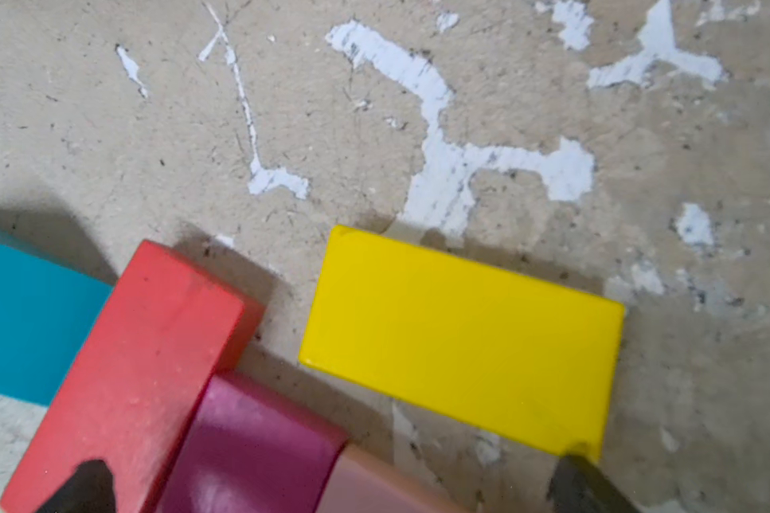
Input: Nudging the red block at (173,329) so it sits further from the image's vertical centre line means moving it which way, left or right?
Output: Left.
Input: Which side of the red block at (173,329), left or right as the camera sees it, would you poke so that it slides closer to the yellow block at (491,345)?
Output: Left.
